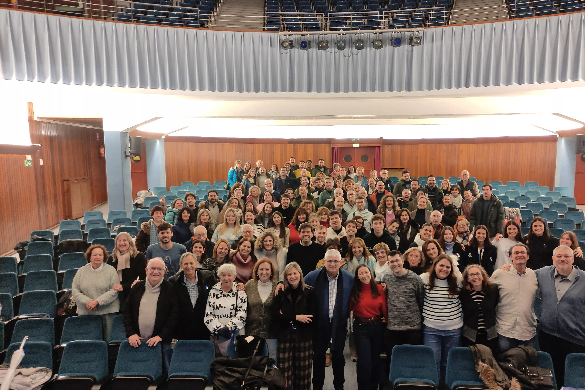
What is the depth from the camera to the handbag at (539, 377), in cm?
445.3
